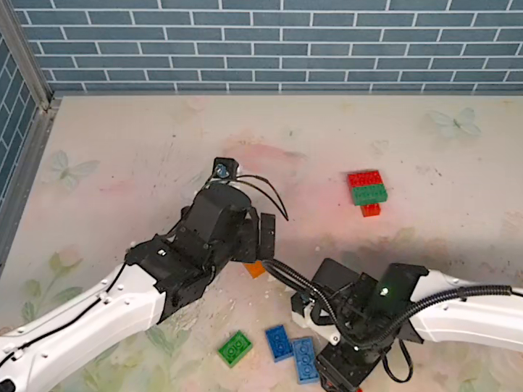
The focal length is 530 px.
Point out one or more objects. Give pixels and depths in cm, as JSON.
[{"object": "red lego brick", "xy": [366, 179], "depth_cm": 103.9}, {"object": "green square lego brick", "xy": [233, 350], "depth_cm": 85.2}, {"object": "dark blue lego brick", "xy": [280, 344], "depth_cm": 85.6}]
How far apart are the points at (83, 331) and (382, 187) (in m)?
0.665
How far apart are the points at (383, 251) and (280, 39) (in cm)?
49.5
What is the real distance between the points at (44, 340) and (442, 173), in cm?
83.9
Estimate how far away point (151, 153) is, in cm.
112.8
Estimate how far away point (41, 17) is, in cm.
110.4
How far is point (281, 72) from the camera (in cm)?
122.8
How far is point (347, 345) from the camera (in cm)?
71.6
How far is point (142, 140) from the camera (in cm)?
115.8
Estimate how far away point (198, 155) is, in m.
1.131
